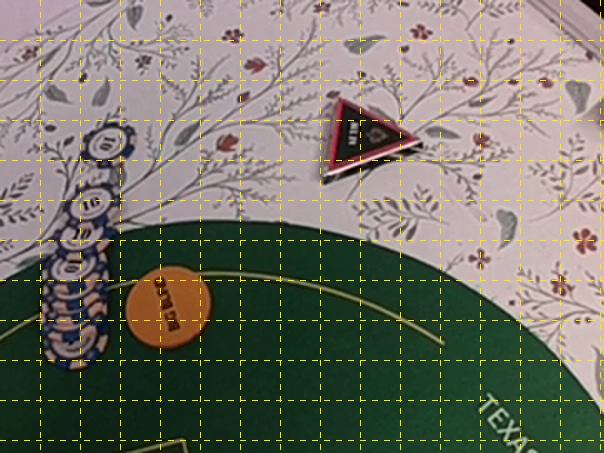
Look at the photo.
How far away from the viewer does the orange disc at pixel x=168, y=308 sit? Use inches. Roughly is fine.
13 inches
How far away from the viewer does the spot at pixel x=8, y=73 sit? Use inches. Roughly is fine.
18 inches
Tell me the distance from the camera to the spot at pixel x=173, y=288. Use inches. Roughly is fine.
14 inches
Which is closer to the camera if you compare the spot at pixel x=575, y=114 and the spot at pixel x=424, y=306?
the spot at pixel x=424, y=306
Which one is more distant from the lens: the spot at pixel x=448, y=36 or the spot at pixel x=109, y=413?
the spot at pixel x=448, y=36
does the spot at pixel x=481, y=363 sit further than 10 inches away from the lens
yep
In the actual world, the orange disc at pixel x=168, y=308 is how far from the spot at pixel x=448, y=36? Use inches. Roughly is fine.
11 inches
